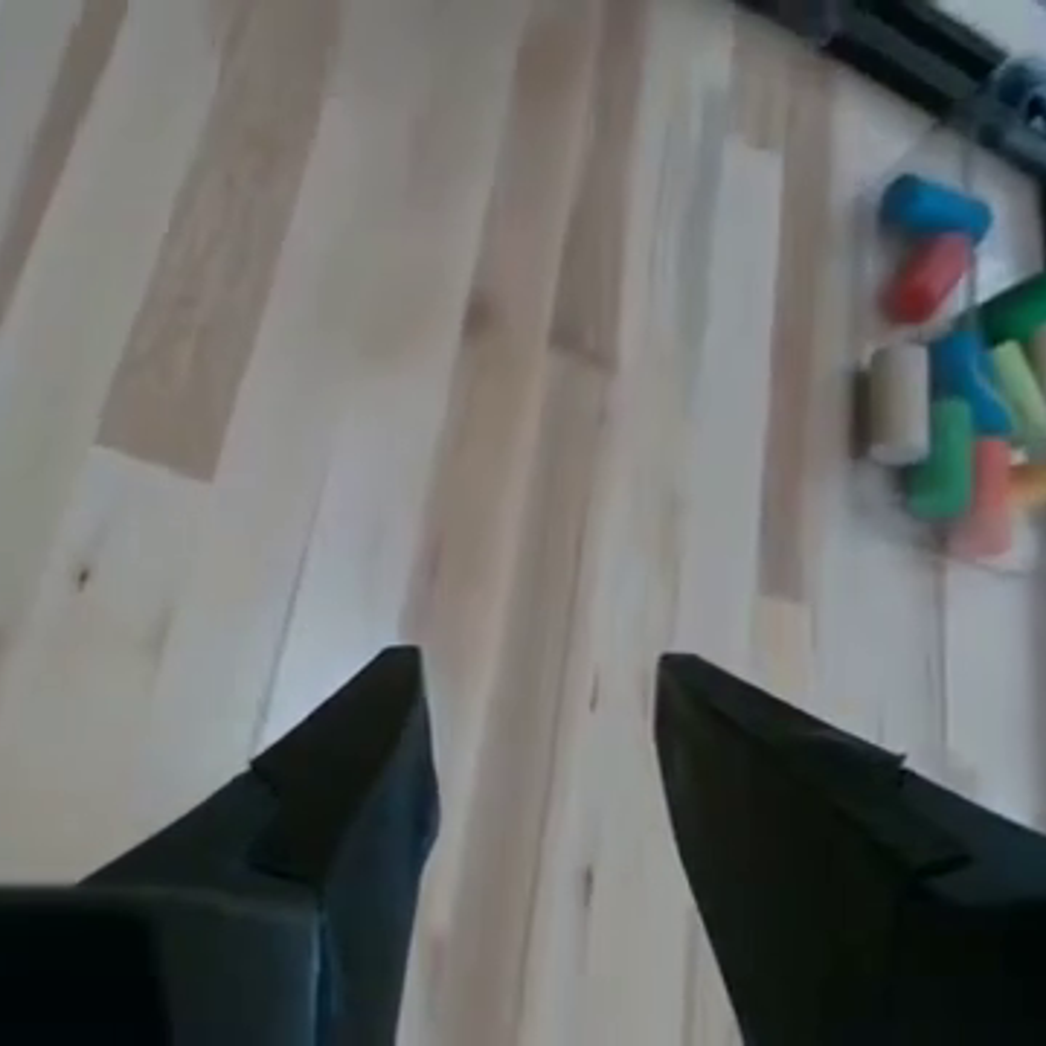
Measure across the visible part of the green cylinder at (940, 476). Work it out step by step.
Physical span: about 6.6 cm
Edge pixels: (938, 519), (944, 400)
Span in pixels = sqrt((944 - 938)^2 + (519 - 400)^2) = 119 px
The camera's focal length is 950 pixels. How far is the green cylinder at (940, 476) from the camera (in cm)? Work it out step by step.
Depth = focal length * physical span / span in pixels = 950 * 6.6 / 119 = 52.7 cm
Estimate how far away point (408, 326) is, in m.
0.421
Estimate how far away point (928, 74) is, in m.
0.618
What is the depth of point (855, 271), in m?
0.559
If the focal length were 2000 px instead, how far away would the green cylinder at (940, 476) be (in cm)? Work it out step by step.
Depth = focal length * physical span / span in pixels = 2000 * 6.6 / 119 = 110.9 cm
